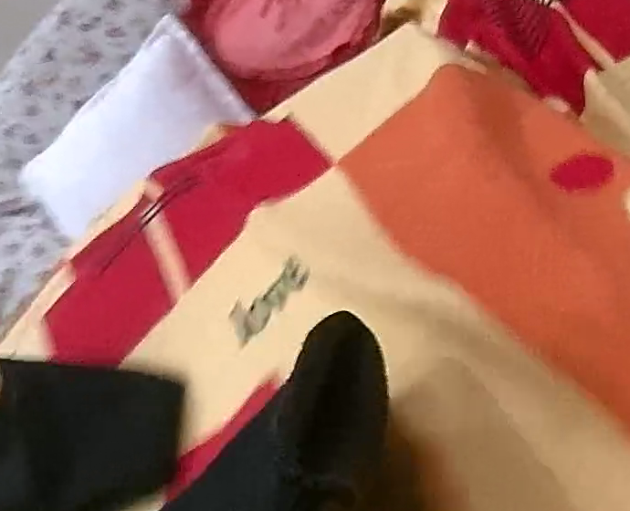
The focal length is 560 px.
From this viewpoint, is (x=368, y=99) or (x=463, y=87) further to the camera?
(x=368, y=99)

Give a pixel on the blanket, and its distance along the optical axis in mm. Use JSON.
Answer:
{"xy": [571, 381], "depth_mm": 141}

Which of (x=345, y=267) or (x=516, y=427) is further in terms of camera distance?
(x=345, y=267)

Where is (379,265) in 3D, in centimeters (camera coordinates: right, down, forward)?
(2.6, 0.4, 23.0)

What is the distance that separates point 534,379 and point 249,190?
235 mm

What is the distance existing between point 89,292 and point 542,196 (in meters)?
0.324

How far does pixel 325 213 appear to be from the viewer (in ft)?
0.940

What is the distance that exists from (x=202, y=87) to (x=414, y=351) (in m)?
0.793

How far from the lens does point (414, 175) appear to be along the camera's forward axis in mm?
265

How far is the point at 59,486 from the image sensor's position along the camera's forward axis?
0.930ft

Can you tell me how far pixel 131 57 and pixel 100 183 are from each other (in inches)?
10.34

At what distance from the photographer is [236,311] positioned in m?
0.299

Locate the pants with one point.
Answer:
(324, 418)

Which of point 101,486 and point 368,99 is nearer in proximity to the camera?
point 101,486

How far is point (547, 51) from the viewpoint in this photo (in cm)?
42.2

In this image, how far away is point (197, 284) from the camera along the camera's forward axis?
33.3cm

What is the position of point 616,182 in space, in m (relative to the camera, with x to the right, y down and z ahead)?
(0.121, -0.036, 0.204)

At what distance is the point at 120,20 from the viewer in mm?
955

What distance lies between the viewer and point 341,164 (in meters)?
0.313
